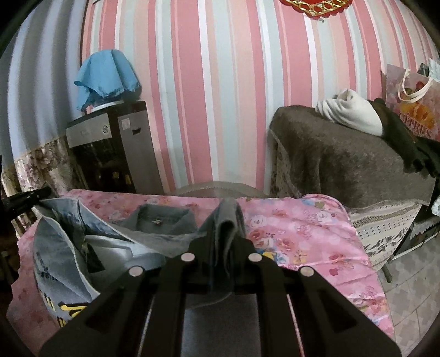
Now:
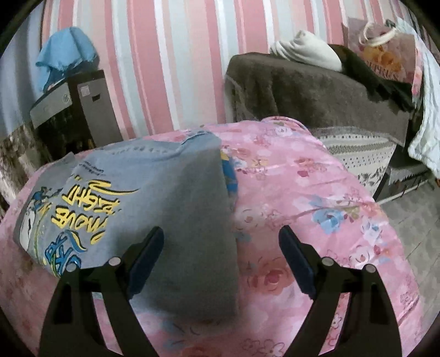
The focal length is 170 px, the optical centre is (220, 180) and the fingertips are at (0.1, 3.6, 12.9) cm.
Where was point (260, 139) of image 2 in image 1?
[303, 230]
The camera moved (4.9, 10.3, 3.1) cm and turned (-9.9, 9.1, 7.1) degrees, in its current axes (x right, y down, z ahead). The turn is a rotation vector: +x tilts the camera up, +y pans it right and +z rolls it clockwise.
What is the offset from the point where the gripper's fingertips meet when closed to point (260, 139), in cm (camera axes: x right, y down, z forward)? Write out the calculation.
Same point in image 1: (303, 230)
Lens distortion: too large to triangulate
Depth ~ 31.2 cm
Right of the camera ~ 7.7 cm
Down from the camera ~ -7.8 cm
Offset = (right, down, depth) - fingertips = (7.7, -7.8, 31.2) - (0.1, 3.6, 12.9) = (7.6, -11.4, 18.3) cm
Is that point where the fingertips would close? no
